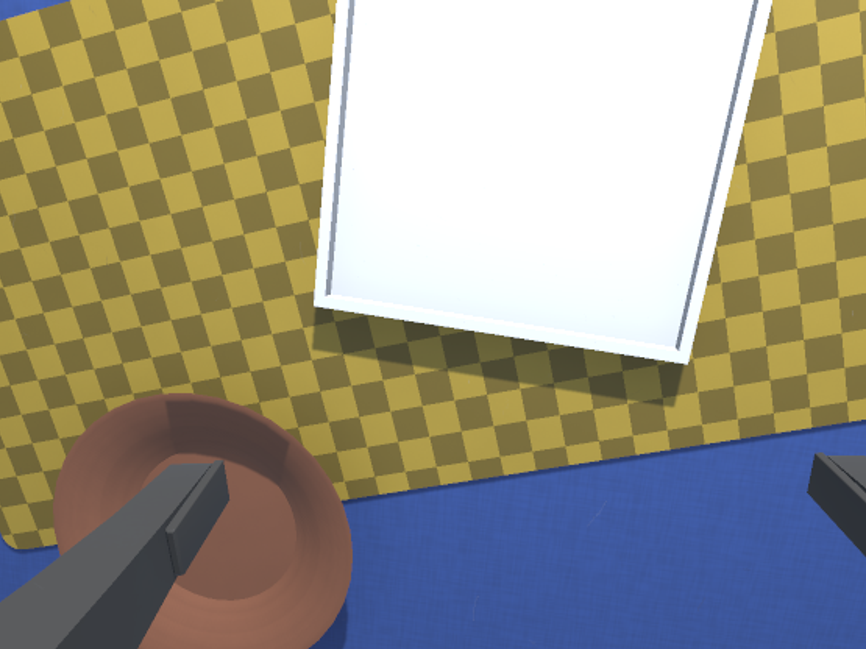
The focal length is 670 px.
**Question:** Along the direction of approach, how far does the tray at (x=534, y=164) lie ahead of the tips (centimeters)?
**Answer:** 19

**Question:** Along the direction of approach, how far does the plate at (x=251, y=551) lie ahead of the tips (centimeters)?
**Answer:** 18

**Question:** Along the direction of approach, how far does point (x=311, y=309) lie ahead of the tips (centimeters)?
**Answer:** 19

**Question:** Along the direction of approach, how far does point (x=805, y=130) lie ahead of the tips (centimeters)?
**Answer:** 18

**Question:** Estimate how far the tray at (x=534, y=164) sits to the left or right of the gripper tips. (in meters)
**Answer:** 0.02 to the right

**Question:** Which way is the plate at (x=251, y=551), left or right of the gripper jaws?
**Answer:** left

